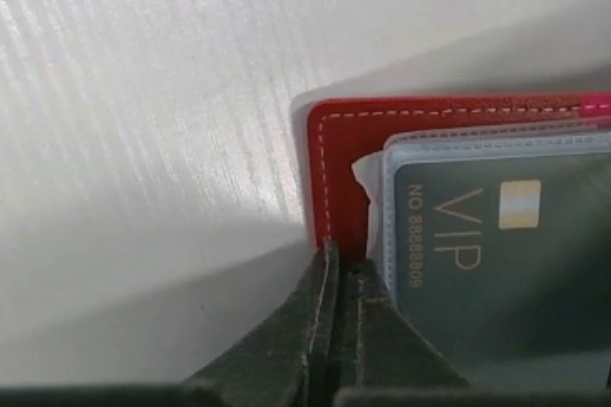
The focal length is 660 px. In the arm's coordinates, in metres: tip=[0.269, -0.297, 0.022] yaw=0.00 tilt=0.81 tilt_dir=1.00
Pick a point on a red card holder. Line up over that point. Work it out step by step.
Red card holder: at (349, 129)
Spot straight below the gripper: (339, 266)
Error right in the image ≈ 0.000 m
Error up in the image ≈ 0.033 m
Image right, in the arm's axes = (cos(yaw), sin(yaw)) = (cos(0.00), sin(0.00)) = (1.000, 0.000)
Image up, in the arm's axes = (-sin(yaw), cos(yaw)) = (0.000, 1.000)
Move = error right × image right + error up × image up = 0.000 × (1.000, 0.000) + 0.033 × (0.000, 1.000) = (0.000, 0.033) m
Goal = tip + move = (0.269, -0.297) + (0.000, 0.033) = (0.269, -0.264) m
Length of the move = √(0.000² + 0.033²) = 0.033 m
Lined up before moving (within 0.02 m)? 0.033 ≥ 0.02, so no
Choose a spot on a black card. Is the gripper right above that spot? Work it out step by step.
Black card: at (516, 250)
Spot straight below the gripper: (339, 266)
Error right in the image ≈ 0.029 m
Error up in the image ≈ 0.008 m
Image right, in the arm's axes = (cos(yaw), sin(yaw)) = (cos(0.00), sin(0.00)) = (1.000, 0.000)
Image up, in the arm's axes = (-sin(yaw), cos(yaw)) = (0.000, 1.000)
Move = error right × image right + error up × image up = 0.029 × (1.000, 0.000) + 0.008 × (0.000, 1.000) = (0.029, 0.008) m
Goal = tip + move = (0.269, -0.297) + (0.029, 0.008) = (0.298, -0.289) m
Length of the move = √(0.029² + 0.008²) = 0.030 m
Lined up (within 0.02 m)? 0.030 ≥ 0.02, so no
